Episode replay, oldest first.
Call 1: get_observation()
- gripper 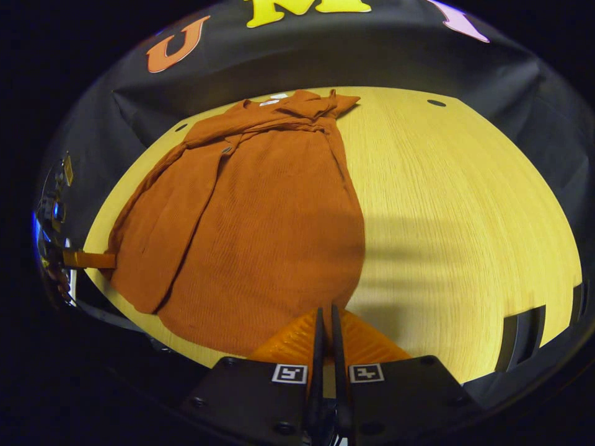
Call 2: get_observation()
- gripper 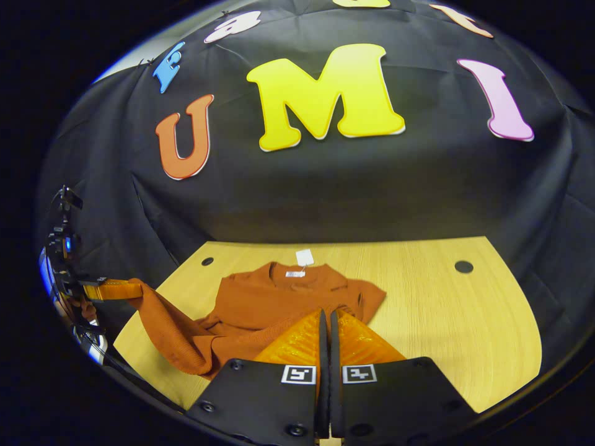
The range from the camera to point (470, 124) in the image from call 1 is 248 millimetres.
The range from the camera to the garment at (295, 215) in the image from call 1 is 184 millimetres.
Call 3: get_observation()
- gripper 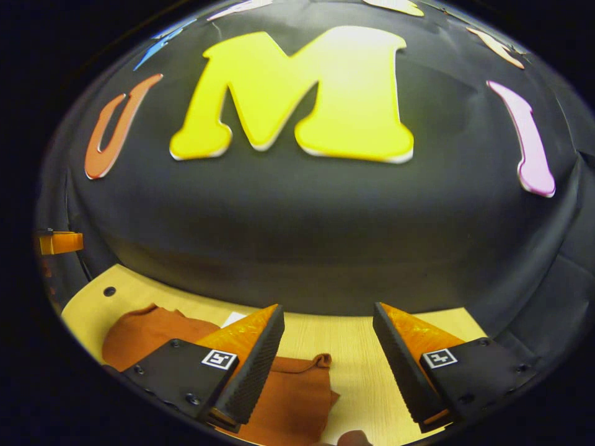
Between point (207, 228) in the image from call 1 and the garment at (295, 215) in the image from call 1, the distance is 97 millimetres.
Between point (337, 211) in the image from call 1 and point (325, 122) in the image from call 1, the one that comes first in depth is point (337, 211) in the image from call 1.
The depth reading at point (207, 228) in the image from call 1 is 196 millimetres.
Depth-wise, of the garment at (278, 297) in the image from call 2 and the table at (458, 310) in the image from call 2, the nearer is the table.
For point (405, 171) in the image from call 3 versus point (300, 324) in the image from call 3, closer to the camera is point (405, 171) in the image from call 3.
